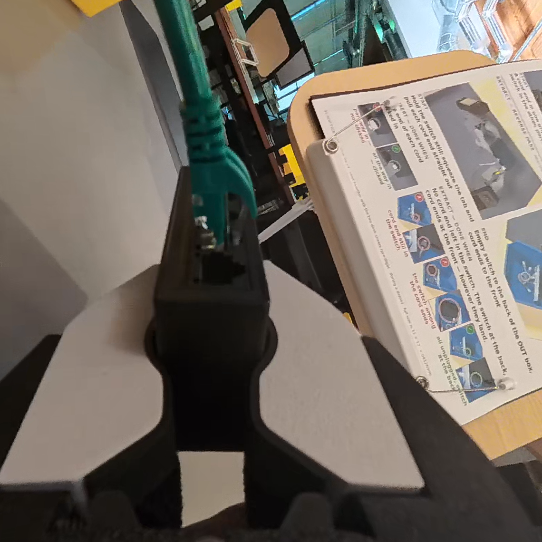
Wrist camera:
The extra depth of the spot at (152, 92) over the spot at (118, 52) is 56 mm.
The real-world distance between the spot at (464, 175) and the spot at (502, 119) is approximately 79 mm.
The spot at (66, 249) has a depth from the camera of 163 mm.
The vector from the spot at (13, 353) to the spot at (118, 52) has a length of 313 mm.
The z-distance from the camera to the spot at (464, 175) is 369 mm.
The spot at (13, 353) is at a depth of 116 mm.
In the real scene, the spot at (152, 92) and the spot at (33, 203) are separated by 282 mm, point to point.
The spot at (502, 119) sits 401 mm from the camera.
